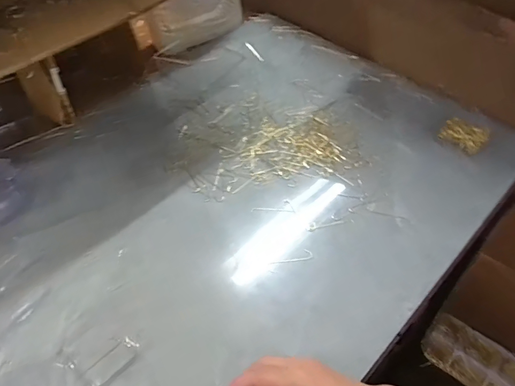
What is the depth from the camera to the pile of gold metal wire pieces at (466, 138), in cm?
59.5
